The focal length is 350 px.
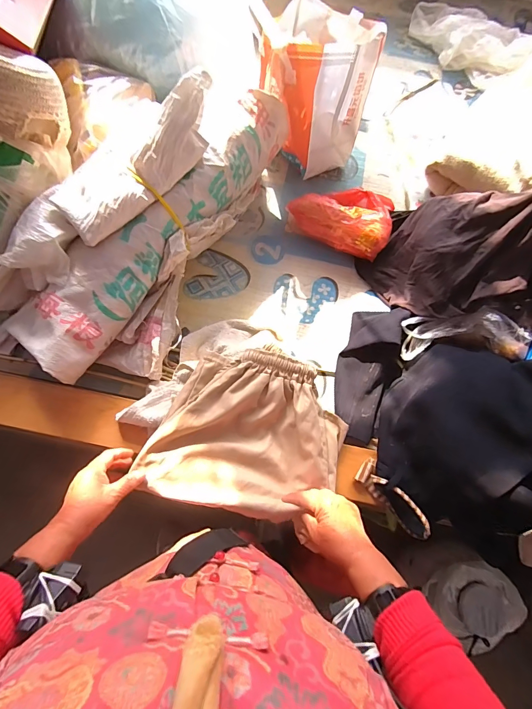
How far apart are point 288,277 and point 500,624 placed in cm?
101.6

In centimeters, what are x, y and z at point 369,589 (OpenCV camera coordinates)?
(12.0, 27.3, 40.8)

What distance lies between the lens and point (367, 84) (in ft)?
2.483

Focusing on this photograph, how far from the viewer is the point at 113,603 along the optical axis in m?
0.273

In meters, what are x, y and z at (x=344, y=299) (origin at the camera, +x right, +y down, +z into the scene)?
(0.178, -0.124, 0.795)

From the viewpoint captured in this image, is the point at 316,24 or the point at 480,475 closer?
the point at 480,475

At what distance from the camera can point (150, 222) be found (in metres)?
0.622

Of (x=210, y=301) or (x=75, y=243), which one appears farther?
(x=210, y=301)

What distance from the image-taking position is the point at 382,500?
0.604 m

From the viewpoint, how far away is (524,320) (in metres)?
0.685

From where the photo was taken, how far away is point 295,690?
8.63 inches

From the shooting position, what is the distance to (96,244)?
59.3 cm

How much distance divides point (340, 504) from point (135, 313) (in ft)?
1.634

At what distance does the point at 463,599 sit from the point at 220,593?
3.016ft

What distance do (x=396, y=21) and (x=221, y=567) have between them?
1.654 metres

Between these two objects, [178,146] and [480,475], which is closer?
[480,475]

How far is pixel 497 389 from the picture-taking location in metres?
0.573

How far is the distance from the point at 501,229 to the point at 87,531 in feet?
2.718

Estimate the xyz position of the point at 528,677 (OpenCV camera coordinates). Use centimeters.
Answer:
(86.1, 105.8, 114.8)

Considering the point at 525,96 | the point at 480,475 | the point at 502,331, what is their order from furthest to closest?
the point at 525,96 → the point at 502,331 → the point at 480,475

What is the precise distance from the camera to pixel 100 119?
743 mm

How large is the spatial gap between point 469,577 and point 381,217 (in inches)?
36.57

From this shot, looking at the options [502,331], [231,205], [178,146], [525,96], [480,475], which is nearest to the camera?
[480,475]
